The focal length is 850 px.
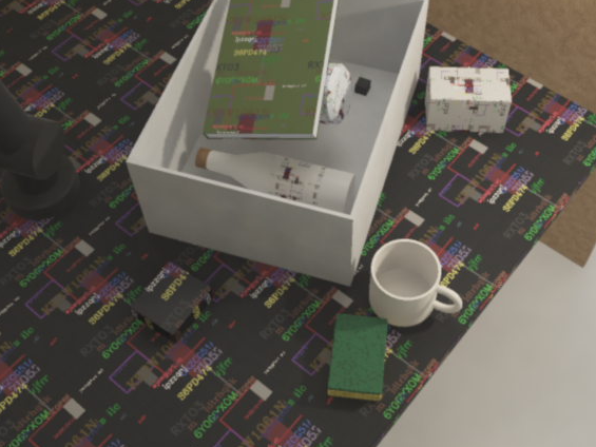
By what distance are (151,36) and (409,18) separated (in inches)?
17.71

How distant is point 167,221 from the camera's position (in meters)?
1.187

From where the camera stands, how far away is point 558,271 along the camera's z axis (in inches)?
78.83

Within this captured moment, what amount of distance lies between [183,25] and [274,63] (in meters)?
0.356

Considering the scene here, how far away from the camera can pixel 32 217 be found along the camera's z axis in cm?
123.7

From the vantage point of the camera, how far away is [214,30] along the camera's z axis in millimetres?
1262

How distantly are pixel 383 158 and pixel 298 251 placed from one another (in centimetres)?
17.8

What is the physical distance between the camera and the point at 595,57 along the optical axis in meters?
1.535

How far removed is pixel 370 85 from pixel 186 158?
12.49 inches

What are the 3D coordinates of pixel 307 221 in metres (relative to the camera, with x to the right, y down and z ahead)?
(0.012, -0.002, 1.068)

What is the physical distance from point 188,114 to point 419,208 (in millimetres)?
364

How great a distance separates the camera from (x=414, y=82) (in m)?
1.324

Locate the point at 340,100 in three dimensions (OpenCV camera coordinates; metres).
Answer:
(0.058, -0.169, 1.171)

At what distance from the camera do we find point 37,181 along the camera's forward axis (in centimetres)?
120.6

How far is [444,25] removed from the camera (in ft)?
5.732

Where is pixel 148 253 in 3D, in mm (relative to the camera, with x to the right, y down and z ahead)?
(-211, 42, 1211)

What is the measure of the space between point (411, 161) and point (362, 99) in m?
0.141

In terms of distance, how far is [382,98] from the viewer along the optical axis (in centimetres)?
134.7
